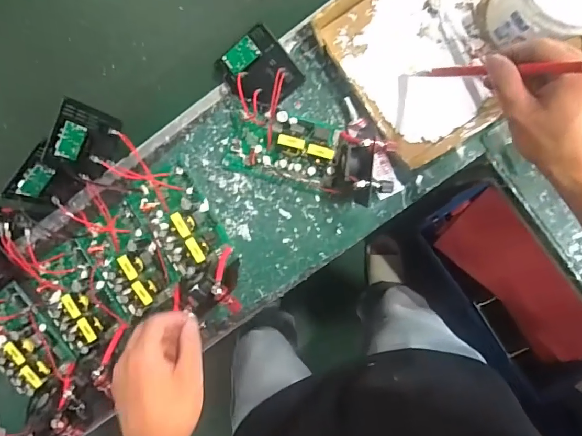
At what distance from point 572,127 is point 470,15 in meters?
0.290

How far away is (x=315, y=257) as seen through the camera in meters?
0.578

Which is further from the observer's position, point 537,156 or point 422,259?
point 422,259

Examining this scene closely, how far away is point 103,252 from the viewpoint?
58.3 cm

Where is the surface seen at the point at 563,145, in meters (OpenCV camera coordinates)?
(0.224, -0.060, 0.339)

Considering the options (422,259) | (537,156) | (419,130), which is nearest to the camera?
(537,156)

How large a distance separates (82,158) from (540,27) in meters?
0.570

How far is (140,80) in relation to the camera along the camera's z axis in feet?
1.905

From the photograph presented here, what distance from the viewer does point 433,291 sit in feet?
3.574

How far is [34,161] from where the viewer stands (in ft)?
1.647

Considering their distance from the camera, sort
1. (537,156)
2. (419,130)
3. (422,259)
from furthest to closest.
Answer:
(422,259), (419,130), (537,156)

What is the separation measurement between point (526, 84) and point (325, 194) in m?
0.282

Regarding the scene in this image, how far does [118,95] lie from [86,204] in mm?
162

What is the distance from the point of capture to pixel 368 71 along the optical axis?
0.562 m

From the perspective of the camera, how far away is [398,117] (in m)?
0.560

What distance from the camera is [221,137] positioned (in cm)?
57.5

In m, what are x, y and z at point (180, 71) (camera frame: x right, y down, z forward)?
(-0.154, -0.204, 0.576)

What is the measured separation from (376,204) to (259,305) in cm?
21.4

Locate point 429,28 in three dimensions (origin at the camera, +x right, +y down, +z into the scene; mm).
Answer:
(185, -253, 549)

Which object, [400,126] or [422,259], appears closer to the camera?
[400,126]

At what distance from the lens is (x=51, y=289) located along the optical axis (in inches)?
23.04

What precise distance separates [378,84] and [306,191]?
0.176 m

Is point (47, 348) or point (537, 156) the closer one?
point (537, 156)
